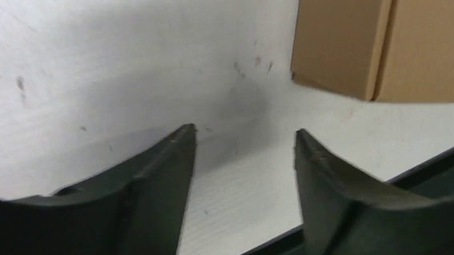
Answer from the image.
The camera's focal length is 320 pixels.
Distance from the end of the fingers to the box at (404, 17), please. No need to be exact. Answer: 0.08 metres
